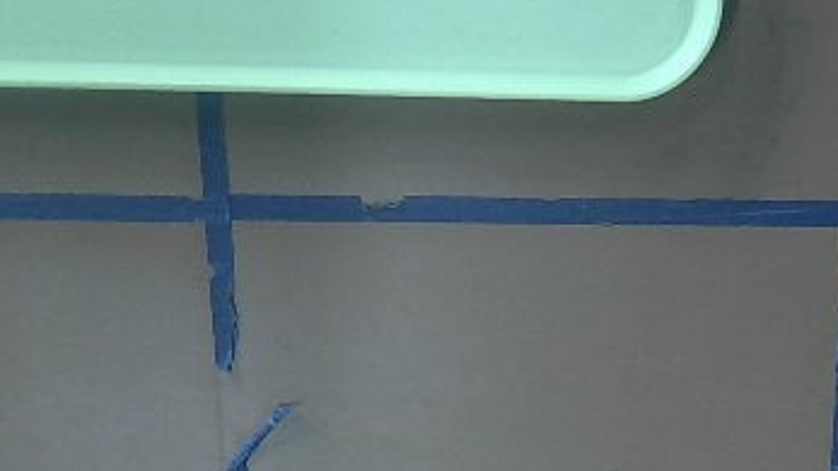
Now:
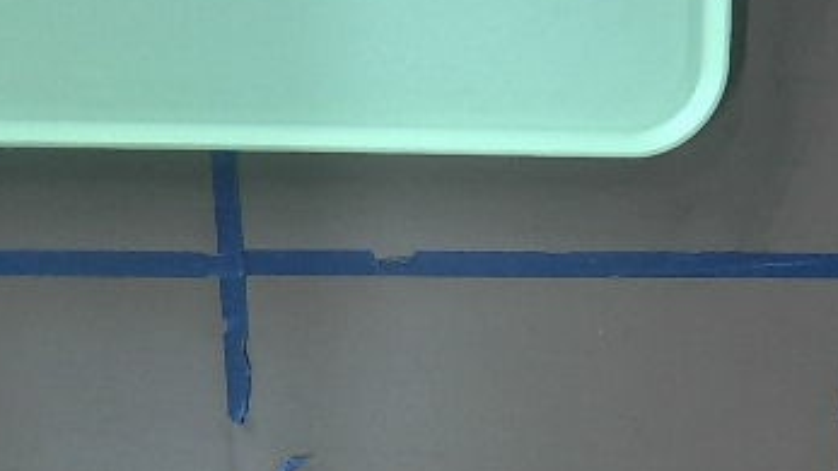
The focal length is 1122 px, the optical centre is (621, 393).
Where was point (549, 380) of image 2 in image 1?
[539, 328]
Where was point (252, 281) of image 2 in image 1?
[238, 226]
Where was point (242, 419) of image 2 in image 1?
[229, 365]
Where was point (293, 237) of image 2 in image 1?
[280, 181]
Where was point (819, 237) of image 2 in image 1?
[813, 185]
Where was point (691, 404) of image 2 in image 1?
[682, 353]
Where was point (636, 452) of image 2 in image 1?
[626, 401]
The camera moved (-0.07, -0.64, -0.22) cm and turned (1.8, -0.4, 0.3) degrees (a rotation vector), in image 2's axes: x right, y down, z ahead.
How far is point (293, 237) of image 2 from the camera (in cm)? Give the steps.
Same point in image 1: (280, 181)
Lens distortion: small
With the camera's turn undone = (280, 181) rotated by (-1.8, 0.4, -0.3) degrees = (289, 219)
Parallax in y = 219 - 237 = -18 px
Pixels from centre = 219 - 393 = -174 px
Depth = (focal length * move down - pixels from centre * move ahead) / parallax = (1122 * (-0.64) - (-174) * (-0.22)) / (-18) = (-718.08 - 38.28) / (-18) = -756.36 / (-18) = 42.0 cm
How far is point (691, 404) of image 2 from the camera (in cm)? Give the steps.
Same point in image 1: (682, 353)
Lens distortion: small
With the camera's turn undone = (682, 353) rotated by (-1.8, 0.4, -0.3) degrees = (690, 388)
Parallax in y = 388 - 404 = -16 px
Pixels from centre = 388 - 393 = -5 px
Depth = (focal length * move down - pixels from centre * move ahead) / parallax = (1122 * (-0.64) - (-5) * (-0.22)) / (-16) = (-718.08 - 1.1) / (-16) = -719.18 / (-16) = 44.9 cm
